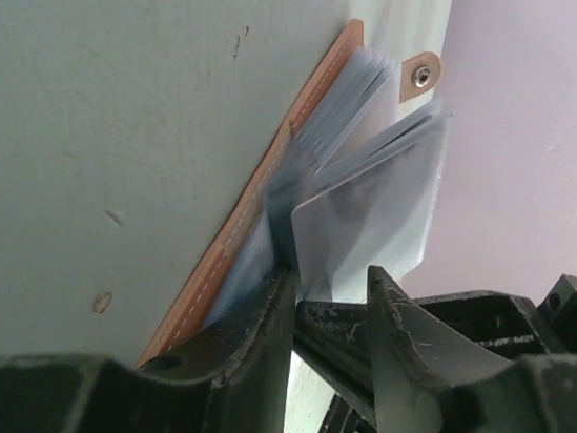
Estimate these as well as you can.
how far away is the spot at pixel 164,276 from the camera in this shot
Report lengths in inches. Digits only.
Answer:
4
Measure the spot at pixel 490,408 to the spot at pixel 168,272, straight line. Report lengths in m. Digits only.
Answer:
0.07
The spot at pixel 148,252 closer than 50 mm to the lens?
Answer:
No.
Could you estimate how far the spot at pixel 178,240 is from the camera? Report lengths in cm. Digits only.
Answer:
9
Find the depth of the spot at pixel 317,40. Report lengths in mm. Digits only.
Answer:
137
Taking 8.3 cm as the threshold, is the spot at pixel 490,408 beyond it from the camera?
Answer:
No.
